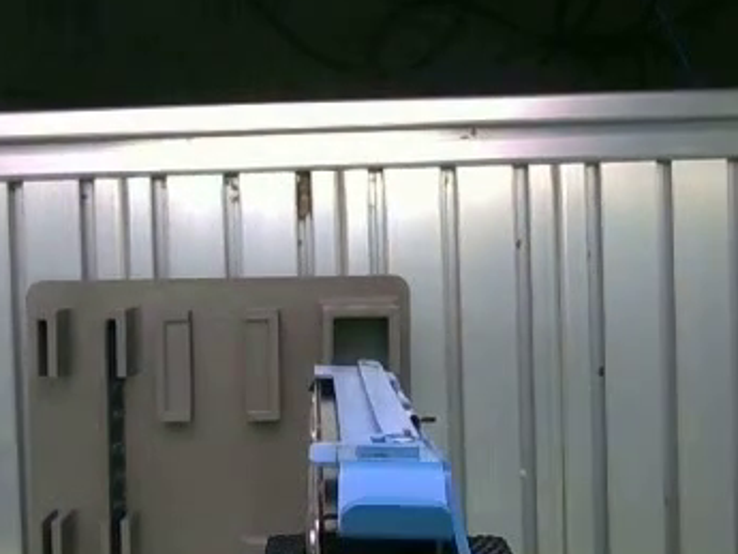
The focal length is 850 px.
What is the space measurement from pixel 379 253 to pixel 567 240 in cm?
10.4

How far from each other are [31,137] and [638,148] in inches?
13.16

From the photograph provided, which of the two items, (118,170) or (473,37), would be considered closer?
(118,170)

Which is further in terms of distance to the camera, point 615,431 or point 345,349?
point 615,431

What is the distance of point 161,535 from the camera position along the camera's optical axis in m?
0.46

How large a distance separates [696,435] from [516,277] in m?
0.13

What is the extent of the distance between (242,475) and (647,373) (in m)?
0.23

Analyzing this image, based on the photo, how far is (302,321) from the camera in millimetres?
459

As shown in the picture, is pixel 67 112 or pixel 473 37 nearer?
pixel 67 112

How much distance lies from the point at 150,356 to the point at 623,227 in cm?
26.8

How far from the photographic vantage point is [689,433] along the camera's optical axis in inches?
18.98

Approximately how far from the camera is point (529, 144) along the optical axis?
470mm

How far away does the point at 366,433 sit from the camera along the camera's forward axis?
169 millimetres

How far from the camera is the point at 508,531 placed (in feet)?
1.57

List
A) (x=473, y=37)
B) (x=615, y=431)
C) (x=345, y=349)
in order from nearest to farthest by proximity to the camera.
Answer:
(x=345, y=349) < (x=615, y=431) < (x=473, y=37)

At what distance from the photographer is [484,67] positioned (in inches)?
51.41

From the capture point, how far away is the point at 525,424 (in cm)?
47.8

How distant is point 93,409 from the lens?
45.6 centimetres

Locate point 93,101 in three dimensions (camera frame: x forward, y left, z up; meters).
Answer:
(1.281, 0.426, 0.271)

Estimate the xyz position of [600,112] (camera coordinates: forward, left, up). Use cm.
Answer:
(46.9, -12.6, 9.0)

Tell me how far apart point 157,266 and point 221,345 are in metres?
0.06

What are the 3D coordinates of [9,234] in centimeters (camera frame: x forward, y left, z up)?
(45.8, 19.9, 2.4)

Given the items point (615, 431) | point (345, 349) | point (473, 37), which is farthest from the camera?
point (473, 37)
